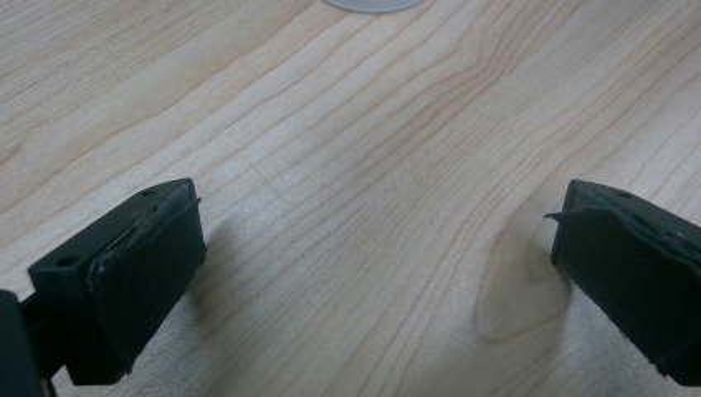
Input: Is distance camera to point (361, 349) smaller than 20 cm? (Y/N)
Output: Y.
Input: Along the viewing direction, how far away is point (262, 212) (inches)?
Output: 3.9 in.
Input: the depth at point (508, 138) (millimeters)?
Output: 110 mm.
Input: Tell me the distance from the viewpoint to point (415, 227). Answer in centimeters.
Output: 9.9 cm.
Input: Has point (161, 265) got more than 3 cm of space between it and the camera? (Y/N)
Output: Y.
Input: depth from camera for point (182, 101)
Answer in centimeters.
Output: 11.4 cm.
